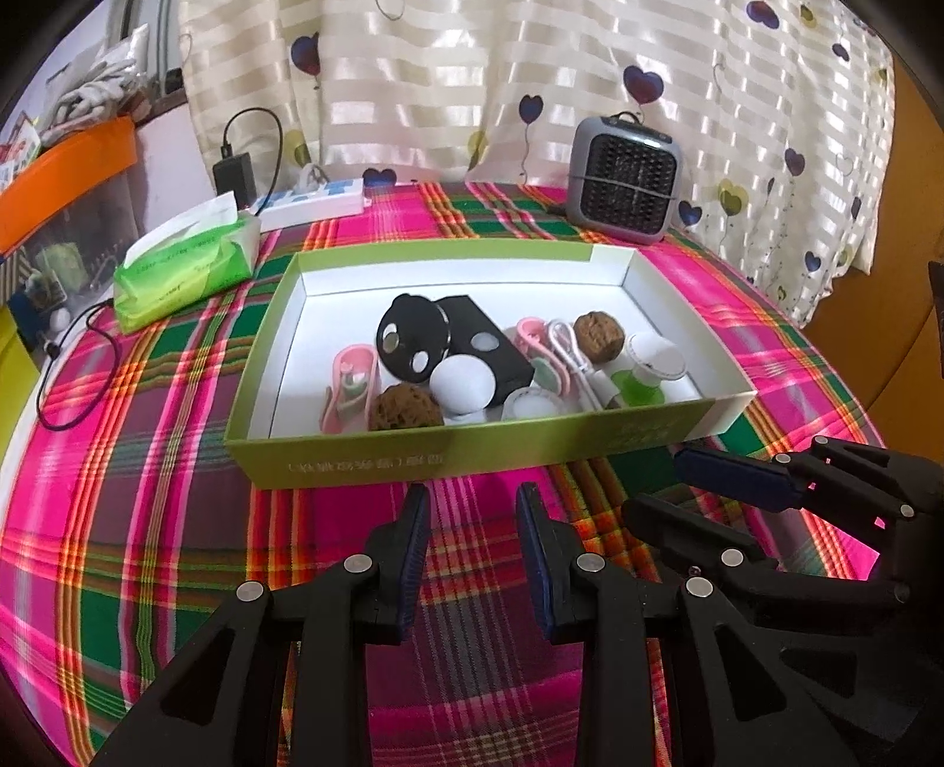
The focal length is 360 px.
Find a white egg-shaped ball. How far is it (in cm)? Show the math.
Location: (460, 382)
Endpoints: (440, 362), (485, 406)
Size in the image = √((485 − 440)² + (406 − 362)²) = 63 px
True size ≈ 2.5 cm
Distance from the camera = focal length × true size / size in the image = 360 × 2.5 / 63 = 14.3 cm
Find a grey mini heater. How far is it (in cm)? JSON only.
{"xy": [624, 166], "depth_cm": 28.6}
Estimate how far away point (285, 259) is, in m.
0.268
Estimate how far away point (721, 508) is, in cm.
14.0
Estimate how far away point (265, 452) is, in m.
0.114
